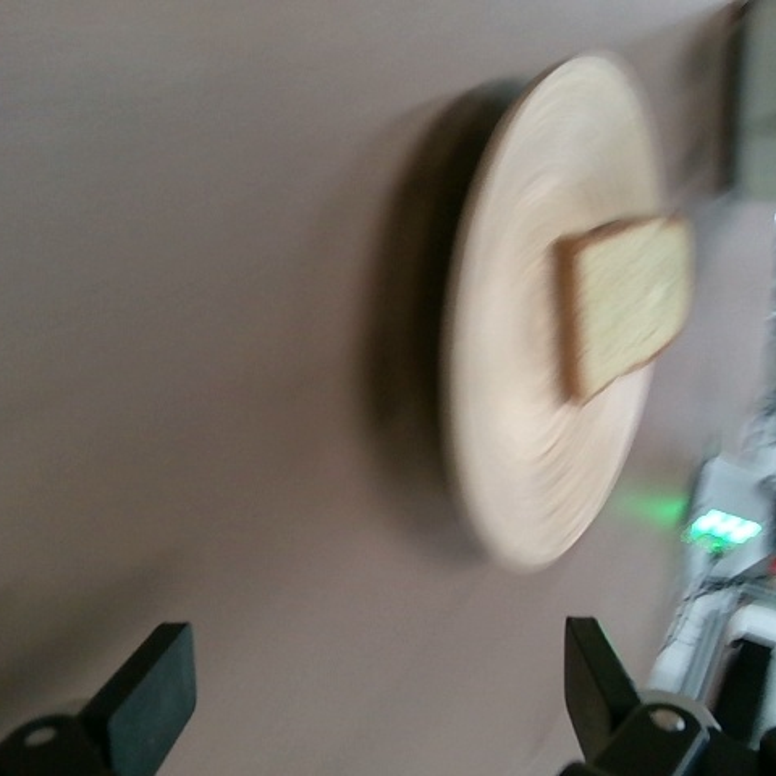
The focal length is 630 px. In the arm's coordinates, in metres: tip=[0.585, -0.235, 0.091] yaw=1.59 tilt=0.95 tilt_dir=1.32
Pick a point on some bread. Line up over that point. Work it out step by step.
Bread: at (628, 270)
Where the gripper would land: (173, 528)
Gap right in the picture: about 0.340 m
Gap up in the picture: about 0.057 m
Picture right, in the arm's axes = (cos(yaw), sin(yaw)) = (cos(1.59), sin(1.59)) = (-0.019, 1.000)
Picture up, in the arm's axes = (-sin(yaw), cos(yaw)) = (-1.000, -0.019)
Move = gap right * picture right + gap up * picture up = 0.340 * (-0.019, 1.000) + 0.057 * (-1.000, -0.019) = (-0.063, 0.339) m
Target = tip + move = (0.585, -0.235) + (-0.063, 0.339) = (0.522, 0.104) m
Length of the move = sqrt((-0.063)^2 + 0.339^2) = 0.345 m
Lined up to begin with (within 0.02 m)? 0.345 >= 0.02, so no
